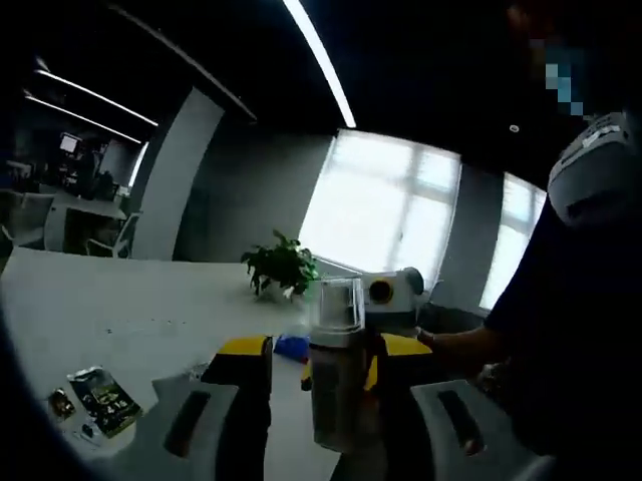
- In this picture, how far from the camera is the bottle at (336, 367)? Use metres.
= 0.10
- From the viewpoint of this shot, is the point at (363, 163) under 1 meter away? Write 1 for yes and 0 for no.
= 0
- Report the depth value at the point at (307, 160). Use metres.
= 2.79
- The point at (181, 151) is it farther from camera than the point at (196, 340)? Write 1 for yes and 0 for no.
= 1
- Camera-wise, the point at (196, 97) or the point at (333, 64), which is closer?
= point at (333, 64)
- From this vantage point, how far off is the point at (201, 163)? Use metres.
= 3.41
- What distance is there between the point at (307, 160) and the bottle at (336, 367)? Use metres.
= 2.95
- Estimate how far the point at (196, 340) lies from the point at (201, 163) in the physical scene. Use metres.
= 3.98
